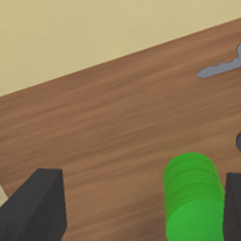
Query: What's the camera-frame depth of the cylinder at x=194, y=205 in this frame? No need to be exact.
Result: 20 centimetres
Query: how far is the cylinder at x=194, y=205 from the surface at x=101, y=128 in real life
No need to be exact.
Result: 9 centimetres
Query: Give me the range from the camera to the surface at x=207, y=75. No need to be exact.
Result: 22 centimetres
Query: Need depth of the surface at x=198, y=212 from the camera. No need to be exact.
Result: 20 centimetres
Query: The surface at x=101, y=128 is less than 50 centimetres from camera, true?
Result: Yep
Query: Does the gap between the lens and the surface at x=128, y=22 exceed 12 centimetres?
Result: Yep
